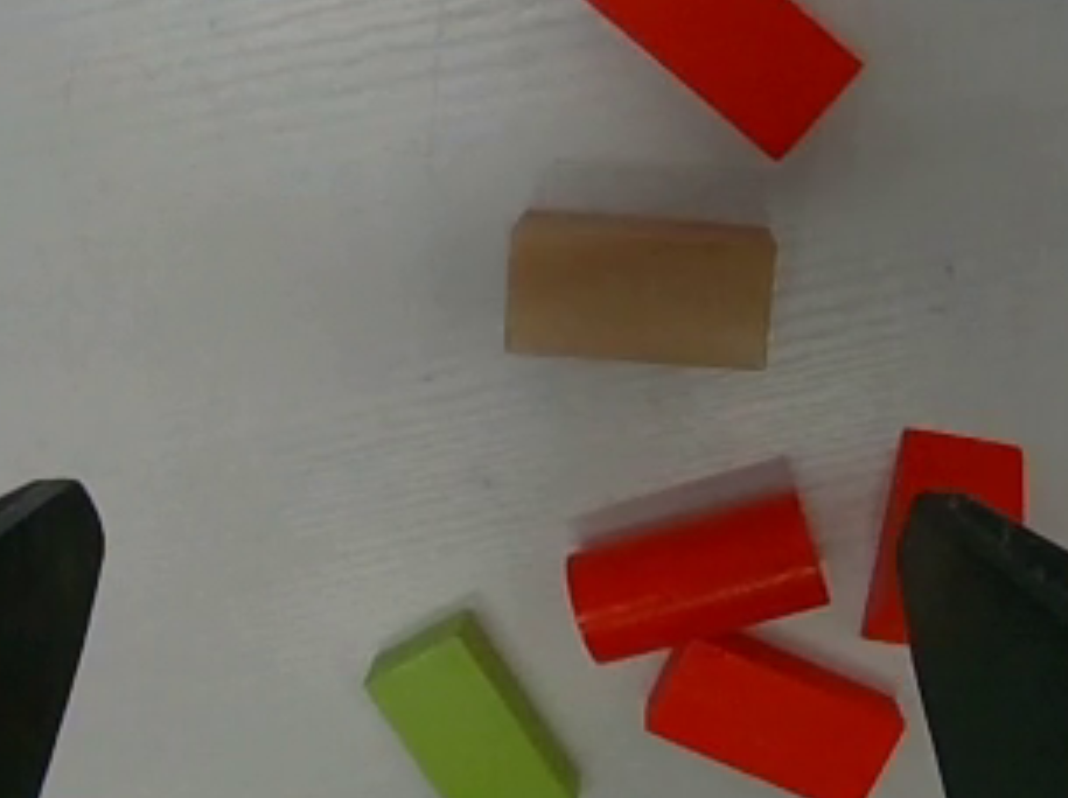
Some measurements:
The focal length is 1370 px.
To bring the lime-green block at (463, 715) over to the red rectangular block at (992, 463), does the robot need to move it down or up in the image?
up
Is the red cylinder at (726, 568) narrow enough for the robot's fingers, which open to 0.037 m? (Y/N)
Y
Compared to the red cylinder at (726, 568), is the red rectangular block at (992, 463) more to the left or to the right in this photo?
right
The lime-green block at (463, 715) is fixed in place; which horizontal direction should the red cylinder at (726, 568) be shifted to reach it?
left
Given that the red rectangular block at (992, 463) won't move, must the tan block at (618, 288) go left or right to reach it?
right
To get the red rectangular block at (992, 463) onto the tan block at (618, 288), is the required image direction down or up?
up
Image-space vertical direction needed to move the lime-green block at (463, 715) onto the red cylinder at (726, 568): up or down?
up
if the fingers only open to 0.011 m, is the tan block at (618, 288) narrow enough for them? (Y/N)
N
